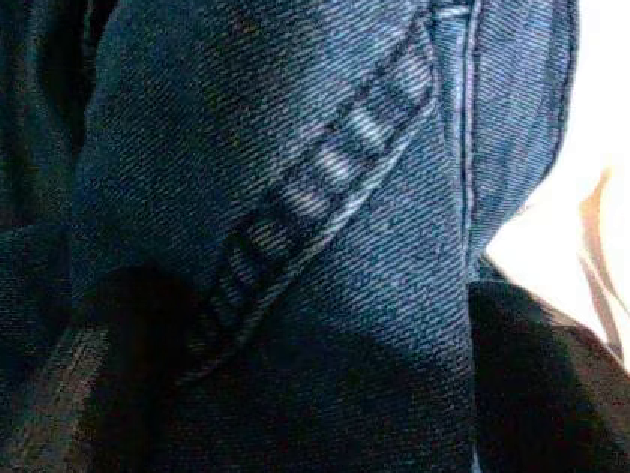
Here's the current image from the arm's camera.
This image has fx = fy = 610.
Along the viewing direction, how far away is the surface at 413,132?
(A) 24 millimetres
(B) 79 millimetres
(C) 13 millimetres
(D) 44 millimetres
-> (B)
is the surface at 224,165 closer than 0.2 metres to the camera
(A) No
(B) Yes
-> (B)
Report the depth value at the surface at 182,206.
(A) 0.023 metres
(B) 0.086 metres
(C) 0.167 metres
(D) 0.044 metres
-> (B)
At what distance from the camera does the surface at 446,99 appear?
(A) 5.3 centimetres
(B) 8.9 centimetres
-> (B)
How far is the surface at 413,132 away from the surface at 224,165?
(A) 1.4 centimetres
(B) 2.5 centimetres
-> (B)
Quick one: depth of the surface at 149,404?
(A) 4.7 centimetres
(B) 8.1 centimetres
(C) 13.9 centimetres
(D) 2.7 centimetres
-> (B)
